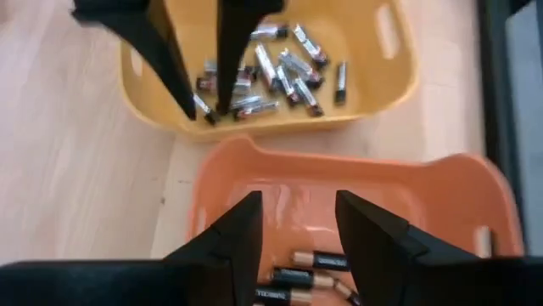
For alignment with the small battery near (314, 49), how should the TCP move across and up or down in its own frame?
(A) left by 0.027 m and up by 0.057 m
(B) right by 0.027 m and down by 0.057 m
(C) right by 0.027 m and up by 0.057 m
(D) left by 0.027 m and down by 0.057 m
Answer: (C) right by 0.027 m and up by 0.057 m
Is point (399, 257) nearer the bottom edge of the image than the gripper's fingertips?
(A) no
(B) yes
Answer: (B) yes
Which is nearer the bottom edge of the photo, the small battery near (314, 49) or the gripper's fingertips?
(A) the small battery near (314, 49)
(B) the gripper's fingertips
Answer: (B) the gripper's fingertips
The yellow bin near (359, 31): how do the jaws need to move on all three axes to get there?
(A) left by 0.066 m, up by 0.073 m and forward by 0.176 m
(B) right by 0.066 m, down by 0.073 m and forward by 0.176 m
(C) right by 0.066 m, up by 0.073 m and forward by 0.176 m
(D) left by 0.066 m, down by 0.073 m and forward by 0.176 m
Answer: (C) right by 0.066 m, up by 0.073 m and forward by 0.176 m
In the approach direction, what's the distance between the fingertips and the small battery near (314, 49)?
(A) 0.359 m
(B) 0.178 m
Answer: (B) 0.178 m
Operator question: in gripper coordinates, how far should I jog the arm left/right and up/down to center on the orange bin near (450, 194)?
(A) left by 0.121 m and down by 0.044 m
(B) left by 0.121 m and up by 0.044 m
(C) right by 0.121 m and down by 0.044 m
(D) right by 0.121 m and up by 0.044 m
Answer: (C) right by 0.121 m and down by 0.044 m
